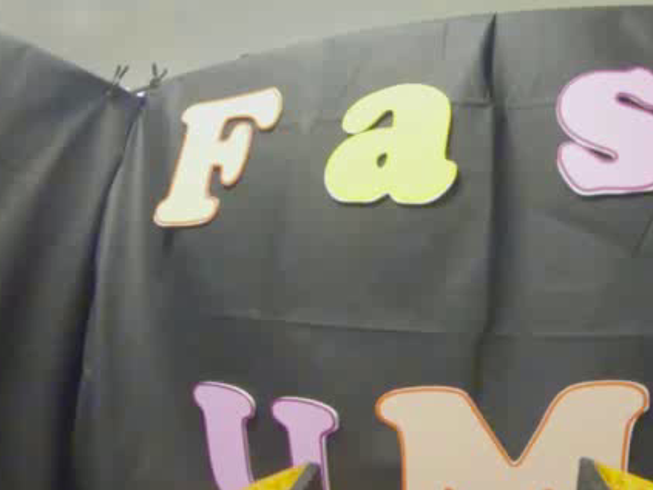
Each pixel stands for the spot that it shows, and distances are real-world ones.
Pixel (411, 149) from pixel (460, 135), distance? roughly 7.9 centimetres
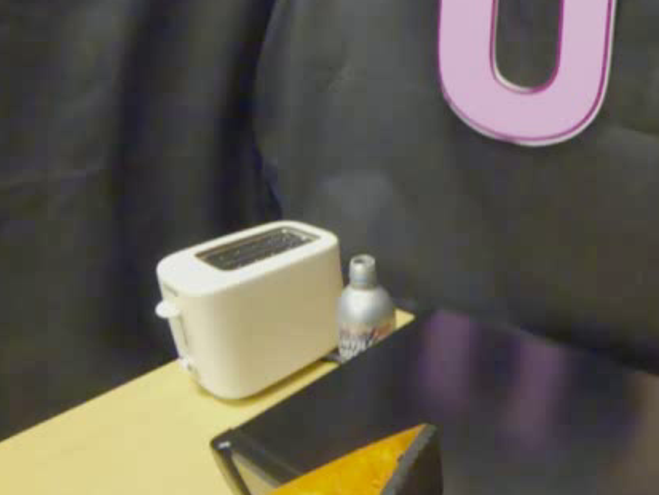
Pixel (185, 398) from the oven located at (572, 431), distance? roughly 47.4 centimetres
